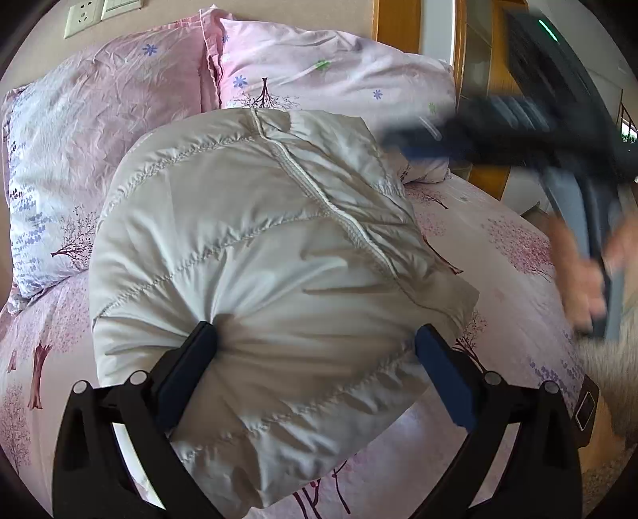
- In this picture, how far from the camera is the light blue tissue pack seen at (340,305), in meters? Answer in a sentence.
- There isn't a light blue tissue pack in this view.
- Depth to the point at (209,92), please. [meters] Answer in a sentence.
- The point at (209,92) sits about 0.311 m away.
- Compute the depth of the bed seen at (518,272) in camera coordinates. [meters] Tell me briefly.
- Estimated at 0.295 m.
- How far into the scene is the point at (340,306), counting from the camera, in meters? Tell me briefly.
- Looks like 0.110 m.
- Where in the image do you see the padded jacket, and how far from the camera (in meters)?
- (255,255), 0.116 m
